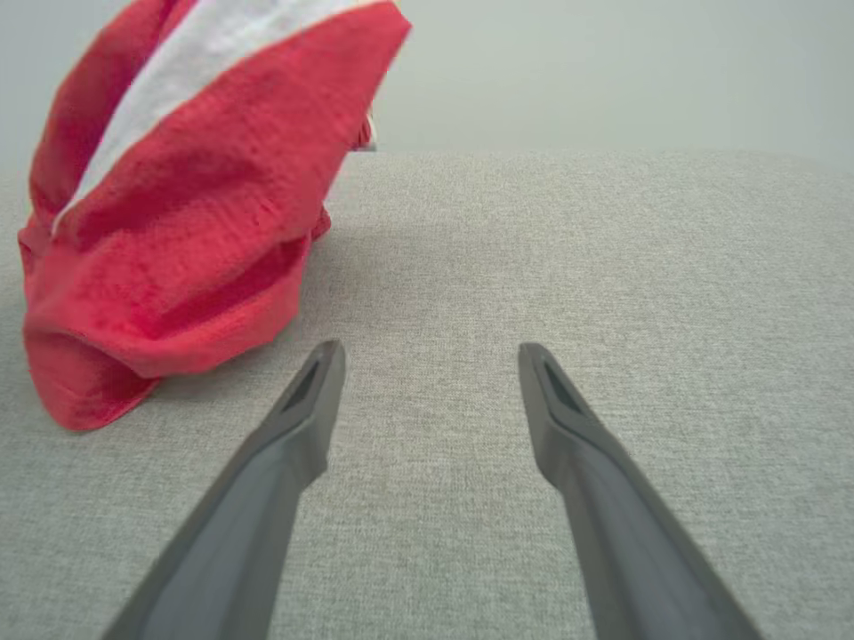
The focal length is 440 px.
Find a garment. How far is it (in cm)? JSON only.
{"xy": [202, 205], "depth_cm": 15.8}
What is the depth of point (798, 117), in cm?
61.1
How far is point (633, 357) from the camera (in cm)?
19.7
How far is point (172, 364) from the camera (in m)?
0.165
